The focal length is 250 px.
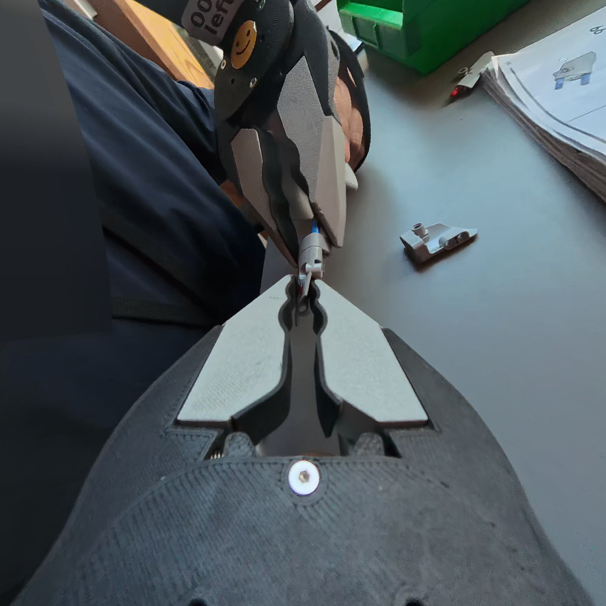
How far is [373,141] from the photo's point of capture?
0.840ft

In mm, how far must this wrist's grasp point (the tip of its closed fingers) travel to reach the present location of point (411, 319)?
70

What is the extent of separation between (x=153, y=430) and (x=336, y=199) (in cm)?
12.2

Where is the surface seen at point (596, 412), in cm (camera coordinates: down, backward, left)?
(4.3, -10.0, -11.5)

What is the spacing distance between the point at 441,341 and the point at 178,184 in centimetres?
27.9

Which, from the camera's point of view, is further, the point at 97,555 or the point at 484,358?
the point at 484,358

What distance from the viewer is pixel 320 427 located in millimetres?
150

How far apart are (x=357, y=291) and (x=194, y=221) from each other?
190 mm

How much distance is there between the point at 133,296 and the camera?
21.5 cm

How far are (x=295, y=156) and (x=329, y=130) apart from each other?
0.145 ft

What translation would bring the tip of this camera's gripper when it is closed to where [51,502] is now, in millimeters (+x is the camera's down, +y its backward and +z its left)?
(138, -5, 156)

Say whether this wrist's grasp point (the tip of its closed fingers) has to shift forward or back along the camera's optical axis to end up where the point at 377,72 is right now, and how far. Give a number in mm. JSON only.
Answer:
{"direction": "forward", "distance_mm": 164}

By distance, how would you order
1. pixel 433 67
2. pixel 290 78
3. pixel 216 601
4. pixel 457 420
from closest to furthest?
pixel 216 601 < pixel 457 420 < pixel 290 78 < pixel 433 67

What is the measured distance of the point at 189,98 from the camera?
32.2 cm

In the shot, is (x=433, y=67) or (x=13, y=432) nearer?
(x=13, y=432)

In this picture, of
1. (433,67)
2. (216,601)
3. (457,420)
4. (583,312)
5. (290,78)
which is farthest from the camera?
(433,67)

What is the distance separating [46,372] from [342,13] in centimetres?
49.2

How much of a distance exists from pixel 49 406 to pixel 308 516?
0.680 feet

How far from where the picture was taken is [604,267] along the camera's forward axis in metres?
0.12

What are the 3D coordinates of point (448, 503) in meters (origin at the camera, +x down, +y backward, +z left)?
(0.037, -0.046, -0.027)

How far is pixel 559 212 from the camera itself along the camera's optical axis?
0.457 ft

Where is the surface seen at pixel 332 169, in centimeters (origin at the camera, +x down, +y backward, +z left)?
(-6.8, -13.0, -1.5)

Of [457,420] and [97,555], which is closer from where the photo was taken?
[97,555]

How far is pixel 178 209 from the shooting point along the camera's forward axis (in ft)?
0.84

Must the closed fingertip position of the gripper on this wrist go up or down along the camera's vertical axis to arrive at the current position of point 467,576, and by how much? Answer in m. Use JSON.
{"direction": "down", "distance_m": 0.056}

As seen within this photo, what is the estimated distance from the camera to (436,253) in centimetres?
16.1

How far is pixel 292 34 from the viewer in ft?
0.46
